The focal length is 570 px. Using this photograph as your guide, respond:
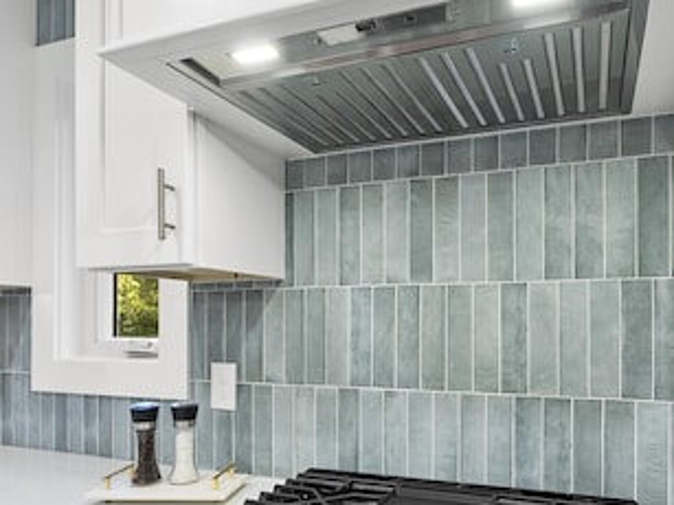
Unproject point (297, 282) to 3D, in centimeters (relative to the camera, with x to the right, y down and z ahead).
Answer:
(-9, 8, 146)

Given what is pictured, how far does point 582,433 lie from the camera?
1.08m

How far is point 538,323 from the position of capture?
1.15 metres

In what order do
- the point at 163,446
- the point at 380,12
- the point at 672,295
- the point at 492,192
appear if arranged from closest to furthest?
the point at 380,12
the point at 672,295
the point at 492,192
the point at 163,446

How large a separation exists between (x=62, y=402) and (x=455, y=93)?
4.87 feet

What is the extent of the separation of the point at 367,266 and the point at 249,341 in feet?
1.26

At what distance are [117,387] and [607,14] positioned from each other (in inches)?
59.3

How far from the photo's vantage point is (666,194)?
107 cm

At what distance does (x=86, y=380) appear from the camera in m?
1.74

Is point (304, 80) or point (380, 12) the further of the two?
point (304, 80)

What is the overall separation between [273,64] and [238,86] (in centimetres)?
11

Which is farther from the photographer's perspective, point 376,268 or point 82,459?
point 82,459

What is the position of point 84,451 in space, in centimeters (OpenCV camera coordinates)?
(-73, 60, 177)

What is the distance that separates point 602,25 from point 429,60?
266mm

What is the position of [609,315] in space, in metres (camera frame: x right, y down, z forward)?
(0.56, 0.13, 1.09)

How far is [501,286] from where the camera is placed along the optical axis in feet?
3.96

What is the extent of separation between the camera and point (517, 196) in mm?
1210

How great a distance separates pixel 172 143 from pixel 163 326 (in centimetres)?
59

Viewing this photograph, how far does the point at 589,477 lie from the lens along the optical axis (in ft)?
3.49

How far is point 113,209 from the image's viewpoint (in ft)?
4.23

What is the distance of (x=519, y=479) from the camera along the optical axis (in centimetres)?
113

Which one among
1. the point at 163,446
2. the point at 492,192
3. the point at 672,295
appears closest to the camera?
the point at 672,295

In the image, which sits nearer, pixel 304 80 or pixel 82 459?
pixel 304 80
